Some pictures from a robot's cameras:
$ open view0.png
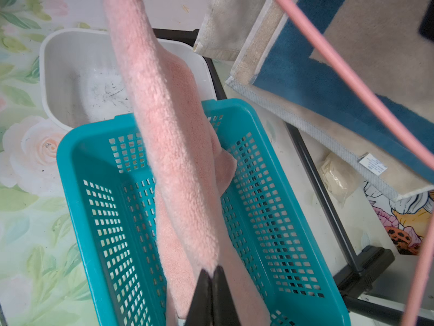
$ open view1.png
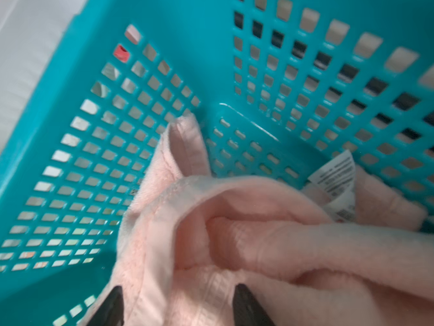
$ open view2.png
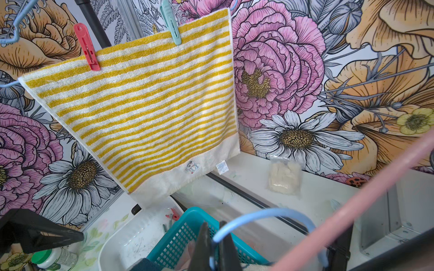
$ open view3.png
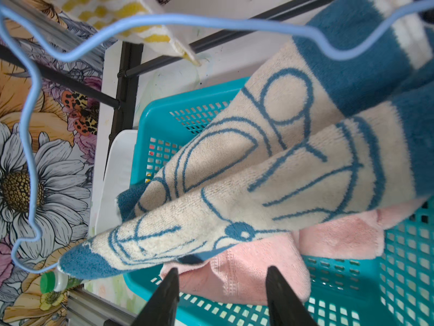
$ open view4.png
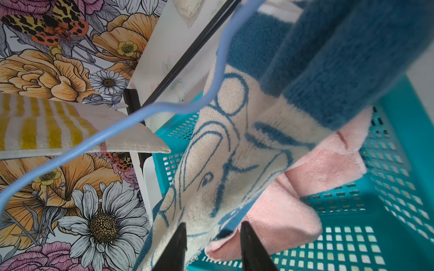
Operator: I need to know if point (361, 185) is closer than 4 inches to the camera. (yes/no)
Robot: no
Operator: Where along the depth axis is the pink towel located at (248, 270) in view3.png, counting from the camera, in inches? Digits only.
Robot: 9.0
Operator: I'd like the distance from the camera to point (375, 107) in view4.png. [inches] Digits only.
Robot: 4.9
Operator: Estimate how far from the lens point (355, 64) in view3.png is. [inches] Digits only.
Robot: 5.3
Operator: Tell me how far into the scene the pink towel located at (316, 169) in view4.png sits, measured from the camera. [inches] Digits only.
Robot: 8.0
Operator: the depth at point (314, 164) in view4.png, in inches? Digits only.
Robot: 8.0
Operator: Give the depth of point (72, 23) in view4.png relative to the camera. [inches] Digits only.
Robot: 15.5
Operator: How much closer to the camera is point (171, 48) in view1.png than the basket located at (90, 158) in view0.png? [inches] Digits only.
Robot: 3.2
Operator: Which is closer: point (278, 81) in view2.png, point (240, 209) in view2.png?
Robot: point (278, 81) in view2.png
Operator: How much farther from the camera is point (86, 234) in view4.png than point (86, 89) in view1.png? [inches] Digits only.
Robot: 16.5
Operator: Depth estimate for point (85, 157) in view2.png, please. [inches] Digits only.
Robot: 22.2
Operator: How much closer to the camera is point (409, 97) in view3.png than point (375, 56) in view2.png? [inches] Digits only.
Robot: 8.4
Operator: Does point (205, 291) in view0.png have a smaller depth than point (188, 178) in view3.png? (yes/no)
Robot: yes
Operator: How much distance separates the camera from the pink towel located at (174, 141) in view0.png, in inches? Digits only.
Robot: 3.6
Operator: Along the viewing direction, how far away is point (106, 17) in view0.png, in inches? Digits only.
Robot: 3.7
